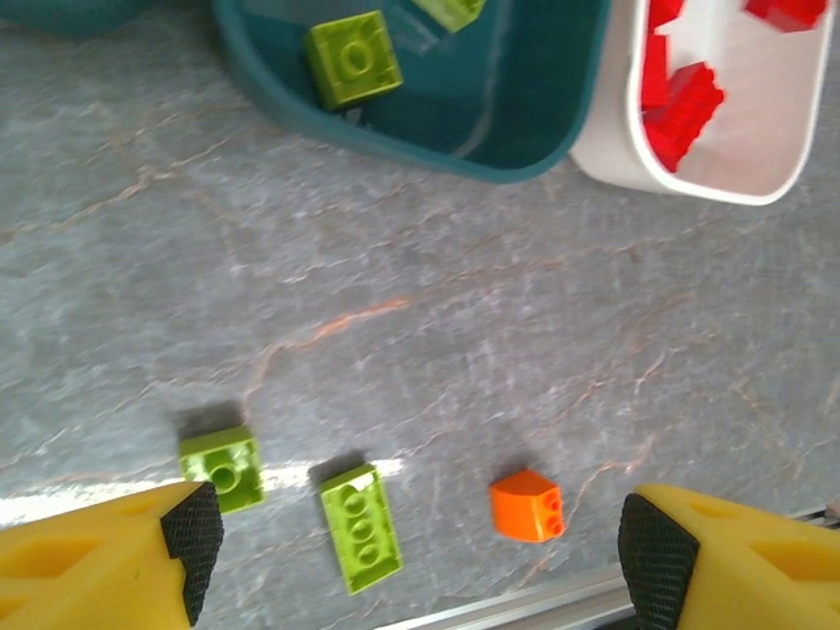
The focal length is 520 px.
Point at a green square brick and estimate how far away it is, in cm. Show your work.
Location: (351, 55)
Edge pixels: (312, 71), (391, 46)
Apparent size = sqrt((391 - 312)**2 + (71 - 46)**2) = 83 px
True size ~ 3.7 cm
Distance from the camera = focal length * true size / apparent size = 520 * 3.7 / 83 = 23.2 cm
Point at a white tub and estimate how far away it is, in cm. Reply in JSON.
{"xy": [748, 158], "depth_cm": 33.7}
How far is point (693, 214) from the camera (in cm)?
37.5
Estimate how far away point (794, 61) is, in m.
0.321
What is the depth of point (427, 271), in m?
0.281
